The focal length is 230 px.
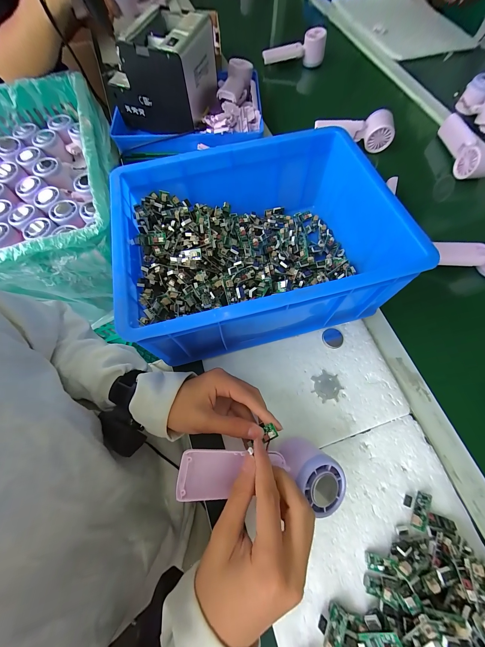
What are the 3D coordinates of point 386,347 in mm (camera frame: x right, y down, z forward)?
(219, 36, 346)

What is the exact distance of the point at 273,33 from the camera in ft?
3.428

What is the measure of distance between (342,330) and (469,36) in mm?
1406

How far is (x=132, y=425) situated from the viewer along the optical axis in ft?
0.915

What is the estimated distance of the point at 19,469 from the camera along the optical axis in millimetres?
170

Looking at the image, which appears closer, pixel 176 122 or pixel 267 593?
pixel 267 593

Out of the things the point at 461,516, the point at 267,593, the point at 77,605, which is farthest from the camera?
the point at 461,516

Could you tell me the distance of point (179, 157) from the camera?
0.310 meters

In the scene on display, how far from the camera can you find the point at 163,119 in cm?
47.7

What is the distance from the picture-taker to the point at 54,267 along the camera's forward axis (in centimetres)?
37.4

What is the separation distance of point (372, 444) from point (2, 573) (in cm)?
35.4

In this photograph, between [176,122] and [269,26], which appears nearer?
[176,122]

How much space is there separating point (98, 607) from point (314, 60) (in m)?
1.093

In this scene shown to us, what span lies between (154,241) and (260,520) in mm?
315

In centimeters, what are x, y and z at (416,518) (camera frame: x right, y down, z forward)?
(19.4, 21.7, 25.3)

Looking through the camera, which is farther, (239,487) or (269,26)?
(269,26)

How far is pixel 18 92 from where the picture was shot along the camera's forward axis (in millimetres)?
478

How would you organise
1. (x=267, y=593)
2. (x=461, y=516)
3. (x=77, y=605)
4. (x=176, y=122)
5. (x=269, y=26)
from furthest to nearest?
(x=269, y=26) → (x=176, y=122) → (x=461, y=516) → (x=77, y=605) → (x=267, y=593)

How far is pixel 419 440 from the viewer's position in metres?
0.292

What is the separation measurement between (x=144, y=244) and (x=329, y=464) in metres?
0.335

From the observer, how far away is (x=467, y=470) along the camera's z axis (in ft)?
0.954

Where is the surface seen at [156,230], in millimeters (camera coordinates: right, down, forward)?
(-112, -121, 297)

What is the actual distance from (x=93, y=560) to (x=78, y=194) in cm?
57.8
